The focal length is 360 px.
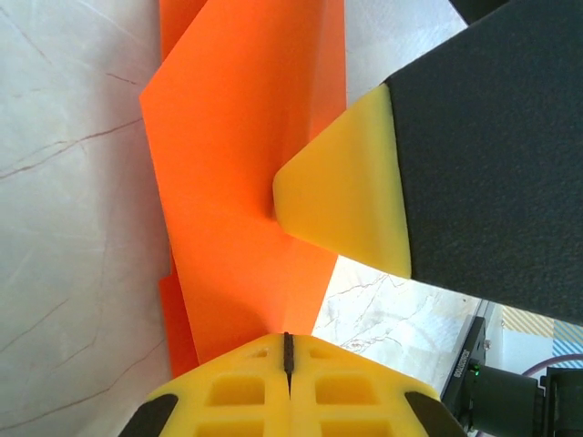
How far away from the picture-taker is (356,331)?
18.0cm

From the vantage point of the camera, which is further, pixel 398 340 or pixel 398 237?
pixel 398 340

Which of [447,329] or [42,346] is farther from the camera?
[447,329]

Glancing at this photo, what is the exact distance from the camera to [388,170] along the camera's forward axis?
0.07m

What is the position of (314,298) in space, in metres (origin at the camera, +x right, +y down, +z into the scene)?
(0.011, 0.031, 0.142)

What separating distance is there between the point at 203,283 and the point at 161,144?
38 mm

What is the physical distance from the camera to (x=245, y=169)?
0.11 m

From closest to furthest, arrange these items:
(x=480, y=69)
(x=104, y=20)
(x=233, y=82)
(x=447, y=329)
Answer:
(x=480, y=69) < (x=104, y=20) < (x=233, y=82) < (x=447, y=329)

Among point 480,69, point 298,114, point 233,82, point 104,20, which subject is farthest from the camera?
point 298,114

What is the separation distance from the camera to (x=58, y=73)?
0.07m

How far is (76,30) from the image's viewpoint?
0.07m

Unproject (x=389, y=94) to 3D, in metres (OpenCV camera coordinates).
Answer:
(0.019, -0.023, 0.064)

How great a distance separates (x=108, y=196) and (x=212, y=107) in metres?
0.04

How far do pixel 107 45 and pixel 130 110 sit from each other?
1.4cm

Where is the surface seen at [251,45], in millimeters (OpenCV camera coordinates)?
(-10, -53, 108)

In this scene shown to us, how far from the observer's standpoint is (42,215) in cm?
6.9

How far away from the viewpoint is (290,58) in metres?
0.12

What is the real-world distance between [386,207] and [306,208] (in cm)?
2.4

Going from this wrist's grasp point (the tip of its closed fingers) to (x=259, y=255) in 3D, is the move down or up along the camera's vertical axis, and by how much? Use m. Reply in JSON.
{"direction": "up", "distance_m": 0.024}

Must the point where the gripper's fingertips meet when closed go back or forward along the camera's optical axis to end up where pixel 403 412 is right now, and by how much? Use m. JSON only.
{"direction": "back", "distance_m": 0.035}

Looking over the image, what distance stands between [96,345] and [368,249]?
63 mm

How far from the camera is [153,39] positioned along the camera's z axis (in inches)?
3.38

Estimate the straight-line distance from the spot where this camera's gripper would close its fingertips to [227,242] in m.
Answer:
0.04

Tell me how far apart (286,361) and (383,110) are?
2.10 inches

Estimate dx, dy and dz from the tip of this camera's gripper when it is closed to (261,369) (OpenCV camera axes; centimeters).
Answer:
(-0.6, -0.5, -2.1)

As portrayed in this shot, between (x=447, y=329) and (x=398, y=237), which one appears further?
(x=447, y=329)

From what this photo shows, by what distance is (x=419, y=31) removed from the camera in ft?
0.76
